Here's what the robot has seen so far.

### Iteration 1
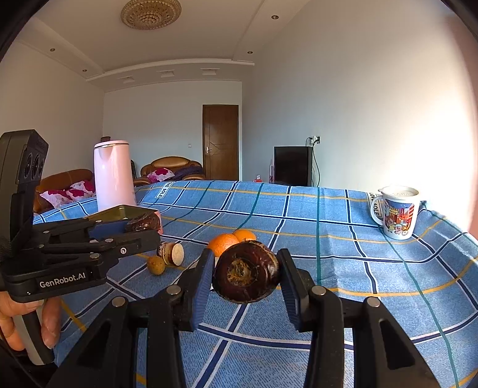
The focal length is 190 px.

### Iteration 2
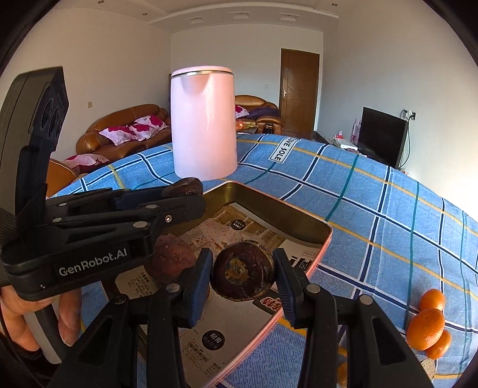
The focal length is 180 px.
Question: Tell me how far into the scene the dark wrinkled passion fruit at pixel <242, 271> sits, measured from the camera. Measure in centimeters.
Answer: 10.0cm

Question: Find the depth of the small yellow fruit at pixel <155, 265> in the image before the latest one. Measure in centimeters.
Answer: 21.9cm

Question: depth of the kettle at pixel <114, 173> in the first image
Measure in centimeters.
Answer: 46.7cm

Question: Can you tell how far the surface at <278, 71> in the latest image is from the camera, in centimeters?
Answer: 320.9cm

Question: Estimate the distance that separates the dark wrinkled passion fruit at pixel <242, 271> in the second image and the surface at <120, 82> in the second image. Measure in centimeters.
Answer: 354.7cm

